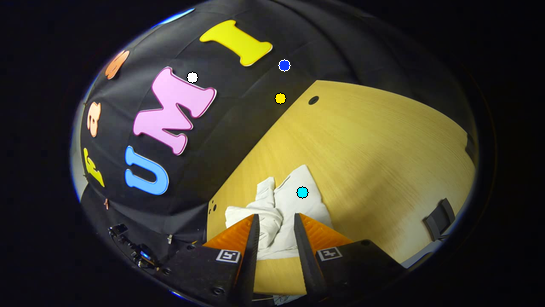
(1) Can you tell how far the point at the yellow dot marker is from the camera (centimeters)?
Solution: 57
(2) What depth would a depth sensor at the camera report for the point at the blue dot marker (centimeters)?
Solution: 46
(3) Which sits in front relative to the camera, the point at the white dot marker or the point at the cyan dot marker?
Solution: point at the cyan dot marker
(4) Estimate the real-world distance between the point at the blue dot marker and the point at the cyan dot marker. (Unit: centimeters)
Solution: 56
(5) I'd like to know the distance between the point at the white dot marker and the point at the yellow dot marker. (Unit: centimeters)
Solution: 40
